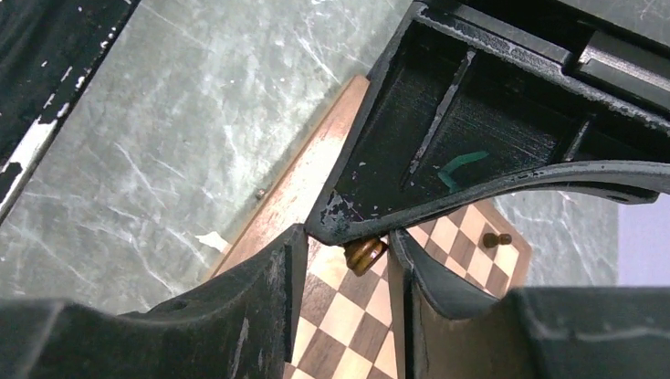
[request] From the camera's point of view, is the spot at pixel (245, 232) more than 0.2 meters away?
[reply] Yes
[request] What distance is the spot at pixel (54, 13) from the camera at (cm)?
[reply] 26.7
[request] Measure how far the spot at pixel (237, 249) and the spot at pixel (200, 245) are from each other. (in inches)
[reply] 1.3
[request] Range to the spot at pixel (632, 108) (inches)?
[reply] 3.9
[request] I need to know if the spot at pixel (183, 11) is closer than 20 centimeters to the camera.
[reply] No
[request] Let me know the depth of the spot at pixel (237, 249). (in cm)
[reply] 27.7
